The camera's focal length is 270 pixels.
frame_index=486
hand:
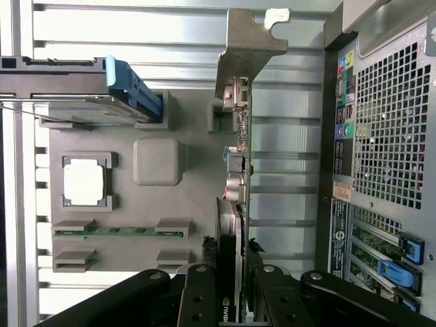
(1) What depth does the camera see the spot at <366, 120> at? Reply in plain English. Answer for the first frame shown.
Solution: Roughly 23.9 centimetres from the viewpoint.
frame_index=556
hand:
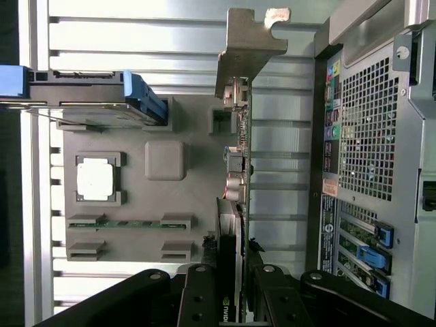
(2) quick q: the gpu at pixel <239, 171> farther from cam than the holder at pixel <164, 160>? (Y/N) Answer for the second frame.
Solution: N.
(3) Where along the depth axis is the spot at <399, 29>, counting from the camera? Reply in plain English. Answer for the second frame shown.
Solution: Looks like 18.9 centimetres.
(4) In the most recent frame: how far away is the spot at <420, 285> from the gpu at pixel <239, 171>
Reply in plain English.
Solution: Looks like 14.7 centimetres.
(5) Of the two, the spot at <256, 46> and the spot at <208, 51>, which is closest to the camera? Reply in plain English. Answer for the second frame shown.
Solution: Should be the spot at <256, 46>.
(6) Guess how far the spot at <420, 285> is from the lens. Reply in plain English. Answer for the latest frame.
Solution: The depth is 17.5 centimetres.
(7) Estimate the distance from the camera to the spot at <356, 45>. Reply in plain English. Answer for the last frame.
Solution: 25.8 centimetres from the camera.
